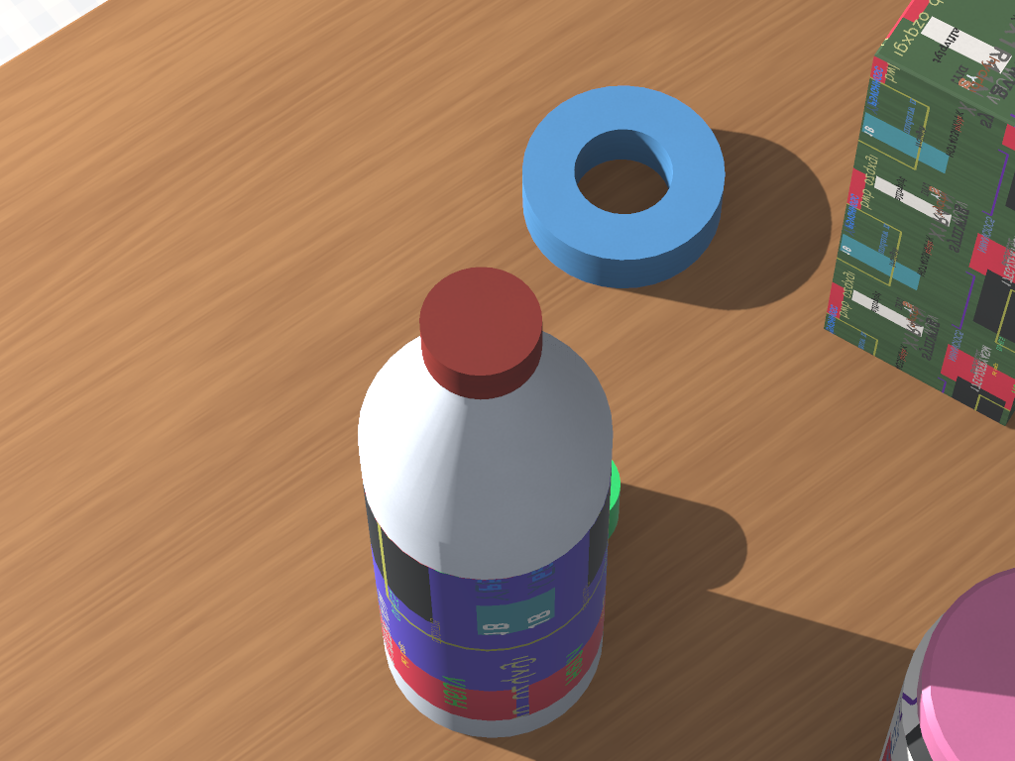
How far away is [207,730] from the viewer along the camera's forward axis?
0.88m

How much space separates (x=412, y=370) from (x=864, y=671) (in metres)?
0.22

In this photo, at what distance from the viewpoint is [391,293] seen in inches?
37.35

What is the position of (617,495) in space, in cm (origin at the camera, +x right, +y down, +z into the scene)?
(3.3, 3.5, 89.2)

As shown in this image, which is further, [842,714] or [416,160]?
[416,160]

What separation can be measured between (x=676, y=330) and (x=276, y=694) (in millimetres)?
176

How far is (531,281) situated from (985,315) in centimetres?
15.5

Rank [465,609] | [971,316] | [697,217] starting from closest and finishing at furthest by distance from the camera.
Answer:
1. [465,609]
2. [971,316]
3. [697,217]

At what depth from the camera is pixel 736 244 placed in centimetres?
95.6

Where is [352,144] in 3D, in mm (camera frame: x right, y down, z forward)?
(-52, -79, 974)

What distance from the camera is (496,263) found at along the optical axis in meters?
0.95

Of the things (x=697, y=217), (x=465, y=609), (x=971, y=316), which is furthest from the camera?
(x=697, y=217)

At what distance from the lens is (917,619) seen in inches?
35.26

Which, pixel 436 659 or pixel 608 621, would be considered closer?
pixel 436 659

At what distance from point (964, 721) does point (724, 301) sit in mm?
228

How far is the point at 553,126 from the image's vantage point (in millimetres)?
954

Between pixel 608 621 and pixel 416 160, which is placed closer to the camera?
pixel 608 621

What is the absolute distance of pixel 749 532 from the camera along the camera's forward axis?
90.9cm

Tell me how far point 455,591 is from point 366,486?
38 mm

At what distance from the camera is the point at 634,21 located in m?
0.99

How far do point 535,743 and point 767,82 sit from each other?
0.25m

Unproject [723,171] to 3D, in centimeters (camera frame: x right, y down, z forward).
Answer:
(7.0, -6.7, 94.6)

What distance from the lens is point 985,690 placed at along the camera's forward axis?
75.8 cm
